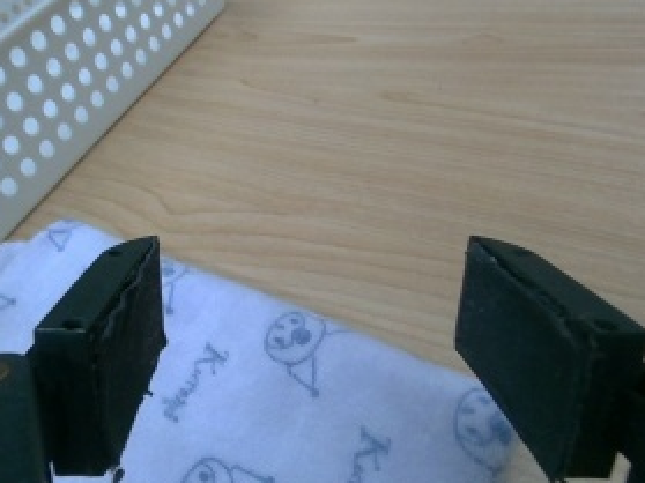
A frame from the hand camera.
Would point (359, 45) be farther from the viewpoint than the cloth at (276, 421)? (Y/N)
Y
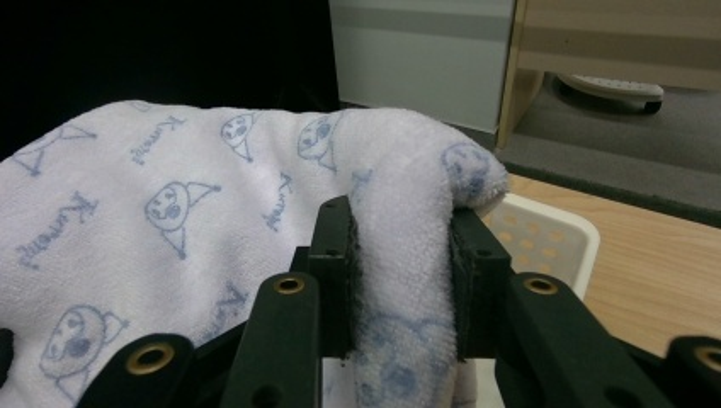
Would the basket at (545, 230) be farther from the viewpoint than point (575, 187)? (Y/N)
N
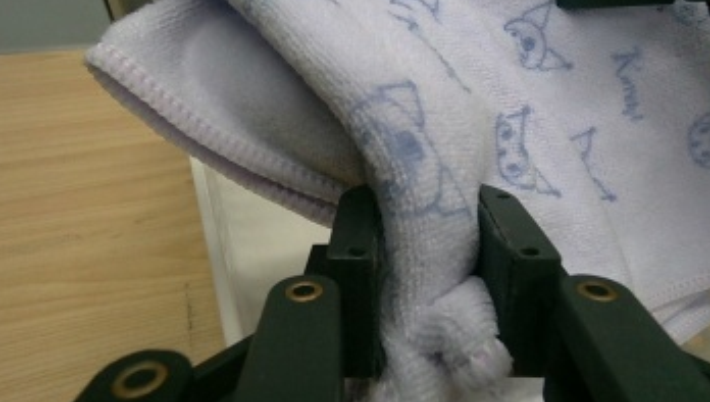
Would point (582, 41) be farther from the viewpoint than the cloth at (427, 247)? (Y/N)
Y
